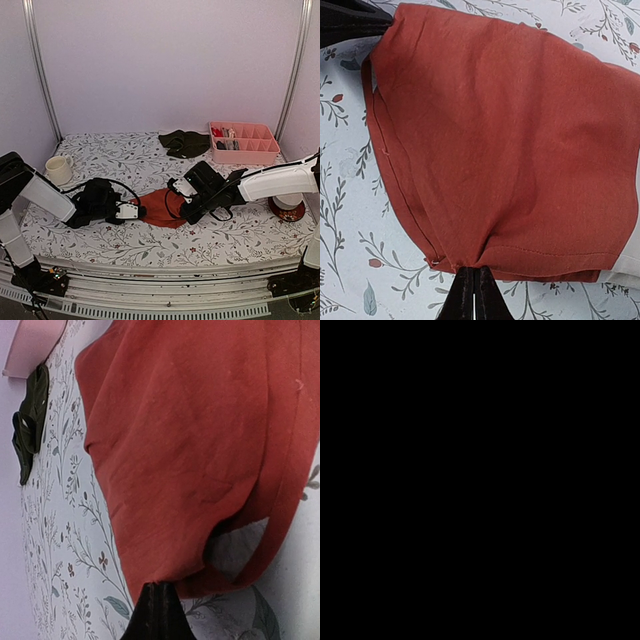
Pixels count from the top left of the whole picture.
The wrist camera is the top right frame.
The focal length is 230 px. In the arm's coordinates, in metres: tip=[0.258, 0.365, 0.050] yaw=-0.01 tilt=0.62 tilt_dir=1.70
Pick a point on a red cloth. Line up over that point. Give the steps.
Red cloth: pixel (510, 133)
Going straight down, the gripper lands at: (478, 258)
Offset right in the image ≈ 0.020 m
Offset up in the image ≈ 0.071 m
Image right, in the arm's axes = (cos(yaw), sin(yaw)) = (cos(-0.01), sin(-0.01)) = (1.000, -0.010)
Image up, in the arm's axes = (-sin(yaw), cos(yaw)) = (0.010, 1.000)
Move = offset right · image right + offset up · image up = 0.020 · (1.000, -0.010) + 0.071 · (0.010, 1.000) = (0.021, 0.071) m
Goal = tip + move = (0.258, 0.365) + (0.021, 0.071) = (0.279, 0.436) m
Length of the move = √(0.021² + 0.071²) = 0.074 m
Lined up already (within 0.02 m)? 0.074 ≥ 0.02, so no
